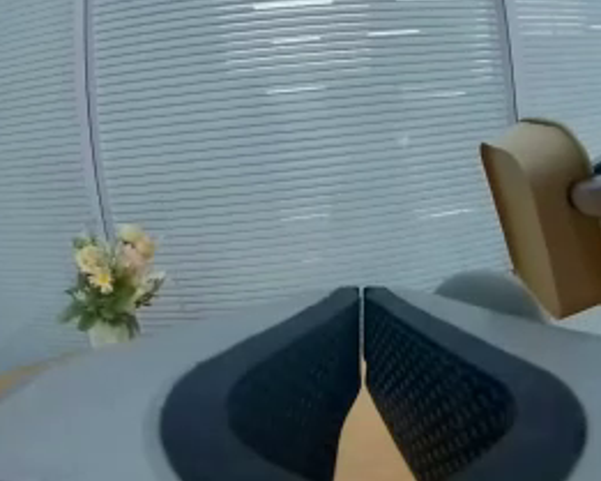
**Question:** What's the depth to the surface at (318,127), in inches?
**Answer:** 30.5

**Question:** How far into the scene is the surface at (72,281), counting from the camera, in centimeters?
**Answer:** 92.6

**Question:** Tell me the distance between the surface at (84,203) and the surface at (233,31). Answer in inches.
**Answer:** 22.5

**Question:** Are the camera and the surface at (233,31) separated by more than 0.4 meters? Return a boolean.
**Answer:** True

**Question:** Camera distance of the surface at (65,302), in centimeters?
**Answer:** 94.9

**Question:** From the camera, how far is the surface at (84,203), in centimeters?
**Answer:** 84.7

